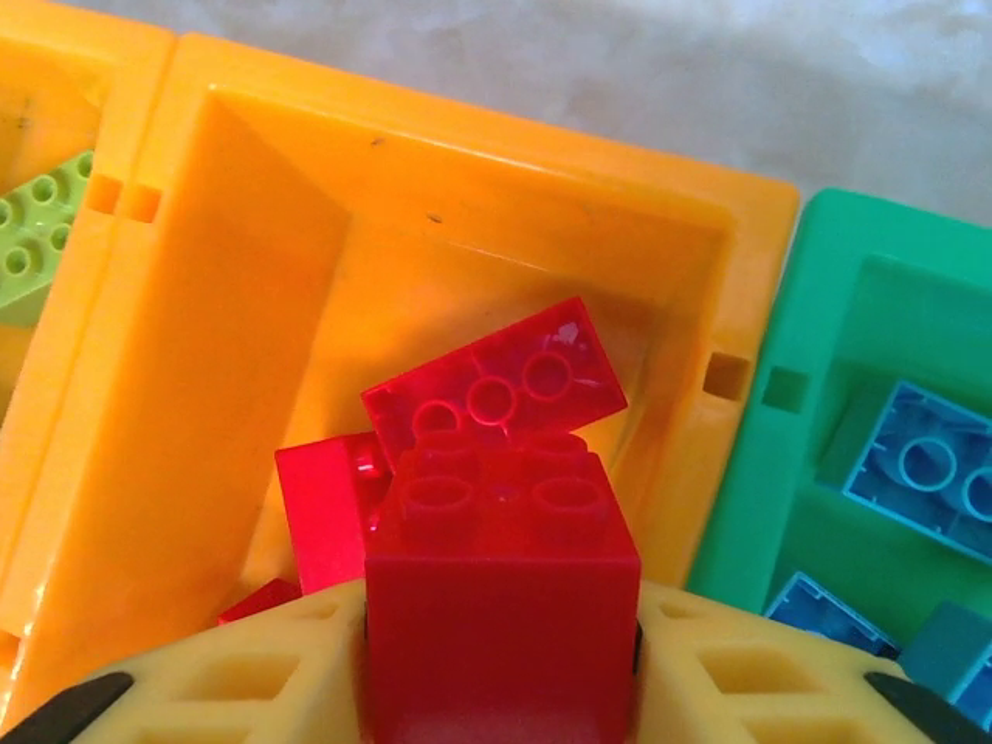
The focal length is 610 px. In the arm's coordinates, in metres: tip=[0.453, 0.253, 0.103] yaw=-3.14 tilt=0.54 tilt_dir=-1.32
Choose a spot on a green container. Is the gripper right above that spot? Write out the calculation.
Green container: pixel (887, 285)
Where the gripper would land: (500, 608)
Offset right in the image ≈ 0.068 m
Offset up in the image ≈ 0.053 m
Image right, in the arm's axes = (cos(yaw), sin(yaw)) = (cos(-3.14), sin(-3.14)) = (-1.000, -0.002)
Image up, in the arm's axes = (-sin(yaw), cos(yaw)) = (0.002, -1.000)
Move = offset right · image right + offset up · image up = 0.068 · (-1.000, -0.002) + 0.053 · (0.002, -1.000) = (-0.068, -0.053) m
New position = tip + move = (0.453, 0.253) + (-0.068, -0.053) = (0.385, 0.200) m
Distance to move = √((-0.068)² + (-0.053)²) = 0.086 m
Lined up (within 0.02 m)? 0.086 ≥ 0.02, so no
